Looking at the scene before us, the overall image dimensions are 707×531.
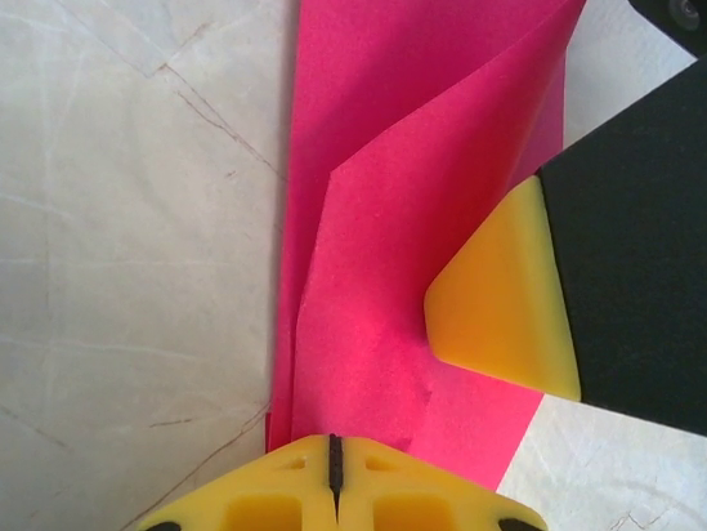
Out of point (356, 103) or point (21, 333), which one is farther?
point (356, 103)

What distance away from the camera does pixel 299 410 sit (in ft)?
0.300

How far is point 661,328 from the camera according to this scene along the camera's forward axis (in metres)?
0.070

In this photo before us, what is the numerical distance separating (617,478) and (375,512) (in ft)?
0.470

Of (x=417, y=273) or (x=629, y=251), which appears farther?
(x=417, y=273)

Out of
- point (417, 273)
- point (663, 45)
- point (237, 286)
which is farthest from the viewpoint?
point (663, 45)

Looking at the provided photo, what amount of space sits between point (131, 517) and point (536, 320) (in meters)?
0.070

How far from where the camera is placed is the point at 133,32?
7.6 cm

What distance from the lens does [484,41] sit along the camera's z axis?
119mm

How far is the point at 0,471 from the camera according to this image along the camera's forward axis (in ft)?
0.211

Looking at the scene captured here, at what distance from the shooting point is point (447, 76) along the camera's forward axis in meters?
0.112

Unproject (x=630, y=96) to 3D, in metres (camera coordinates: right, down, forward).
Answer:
(0.097, -0.059, 0.180)

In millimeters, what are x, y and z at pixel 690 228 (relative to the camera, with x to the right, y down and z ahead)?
(46, -5, 70)

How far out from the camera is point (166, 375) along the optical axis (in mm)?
78

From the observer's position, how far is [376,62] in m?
0.101

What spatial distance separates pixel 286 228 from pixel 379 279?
22 millimetres

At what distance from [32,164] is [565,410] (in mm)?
150

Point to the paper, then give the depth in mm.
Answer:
(405, 196), 102 mm
